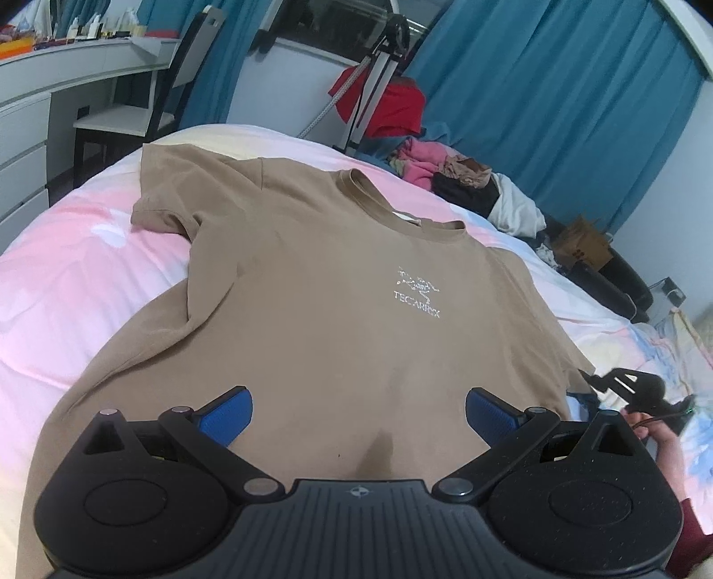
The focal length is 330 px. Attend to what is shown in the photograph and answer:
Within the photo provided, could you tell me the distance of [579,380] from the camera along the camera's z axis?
14.66 inches

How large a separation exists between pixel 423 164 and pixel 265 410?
1305mm

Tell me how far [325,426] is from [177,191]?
26.4cm

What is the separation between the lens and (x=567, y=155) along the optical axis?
138.8 centimetres

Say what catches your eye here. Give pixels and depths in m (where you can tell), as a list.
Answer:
- tan T-shirt (321, 303): 0.288 m
- chair (147, 107)
- tripod (379, 76): 0.880 m
- bed (76, 285): 0.187 m

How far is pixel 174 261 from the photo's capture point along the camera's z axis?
0.834ft

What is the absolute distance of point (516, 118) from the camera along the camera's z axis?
133.5cm

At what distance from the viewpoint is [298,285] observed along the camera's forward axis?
289mm

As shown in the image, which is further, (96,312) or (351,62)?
(351,62)

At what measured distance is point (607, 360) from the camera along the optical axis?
0.55m

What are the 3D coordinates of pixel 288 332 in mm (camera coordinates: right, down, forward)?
(-55, 17, 253)

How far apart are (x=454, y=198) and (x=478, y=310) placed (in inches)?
36.98

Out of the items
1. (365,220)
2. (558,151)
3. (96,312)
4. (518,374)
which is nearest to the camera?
(96,312)

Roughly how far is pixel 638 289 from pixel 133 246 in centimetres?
198.9

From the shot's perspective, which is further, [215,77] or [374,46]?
[215,77]

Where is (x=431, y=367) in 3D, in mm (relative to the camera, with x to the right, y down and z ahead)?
(65, 53, 298)

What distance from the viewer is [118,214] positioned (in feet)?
0.84

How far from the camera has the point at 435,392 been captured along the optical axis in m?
0.28
